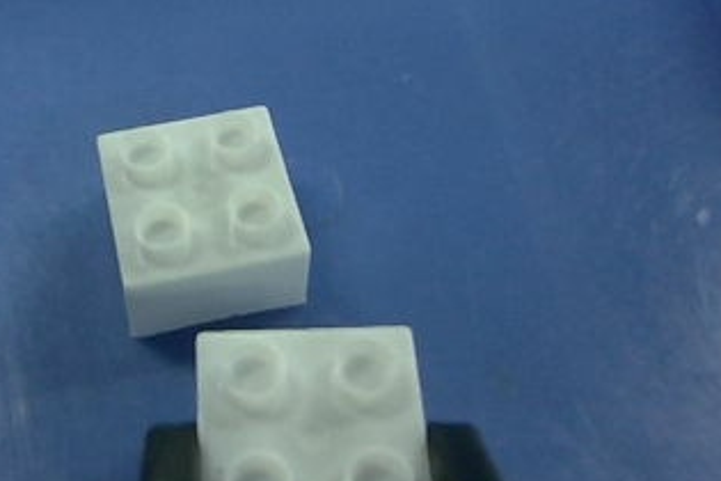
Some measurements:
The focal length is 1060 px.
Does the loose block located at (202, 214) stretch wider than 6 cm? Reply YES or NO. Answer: NO
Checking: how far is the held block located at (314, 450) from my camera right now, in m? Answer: 0.145
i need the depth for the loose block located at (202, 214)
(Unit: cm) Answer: 18.2
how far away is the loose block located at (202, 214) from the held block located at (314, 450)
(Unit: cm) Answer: 4.9
